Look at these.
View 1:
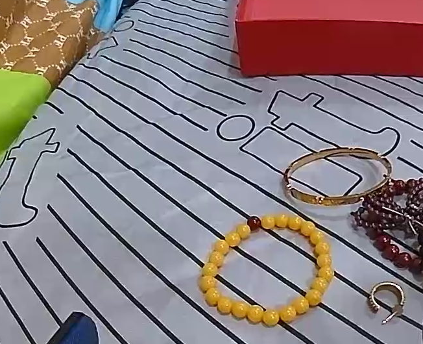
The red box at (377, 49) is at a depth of 27.7 centimetres.
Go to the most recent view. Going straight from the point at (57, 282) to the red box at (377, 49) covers 27.1 centimetres.
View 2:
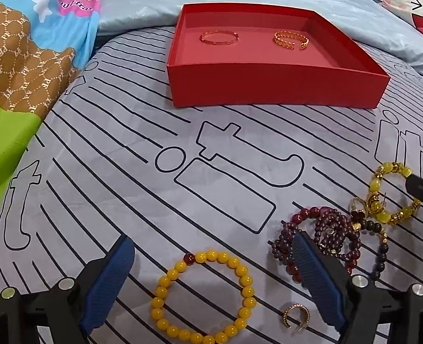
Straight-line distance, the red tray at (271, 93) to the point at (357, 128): 10.3 centimetres.
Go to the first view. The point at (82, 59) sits 39.1 centimetres from the camera.
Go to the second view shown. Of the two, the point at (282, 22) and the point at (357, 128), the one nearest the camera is the point at (357, 128).
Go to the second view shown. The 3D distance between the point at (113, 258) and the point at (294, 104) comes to 21.5 centimetres.
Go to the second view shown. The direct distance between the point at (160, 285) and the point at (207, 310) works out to 3.3 centimetres.
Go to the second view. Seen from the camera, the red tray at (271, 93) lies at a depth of 21.1 centimetres.
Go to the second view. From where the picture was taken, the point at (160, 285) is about 13.1 centimetres away.
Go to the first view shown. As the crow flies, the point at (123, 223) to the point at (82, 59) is 23.6 centimetres.
